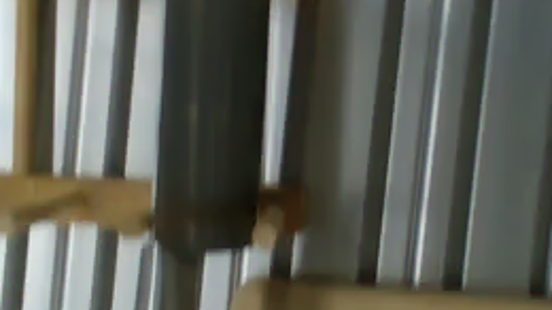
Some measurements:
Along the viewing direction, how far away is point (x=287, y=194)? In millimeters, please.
422 millimeters.

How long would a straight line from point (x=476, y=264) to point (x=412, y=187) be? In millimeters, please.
45 millimeters.

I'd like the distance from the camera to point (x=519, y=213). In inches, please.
16.7 inches.

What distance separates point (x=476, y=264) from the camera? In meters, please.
0.425 meters.

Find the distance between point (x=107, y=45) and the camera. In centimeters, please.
43.5 centimeters.

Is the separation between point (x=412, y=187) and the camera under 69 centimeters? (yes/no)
Yes.

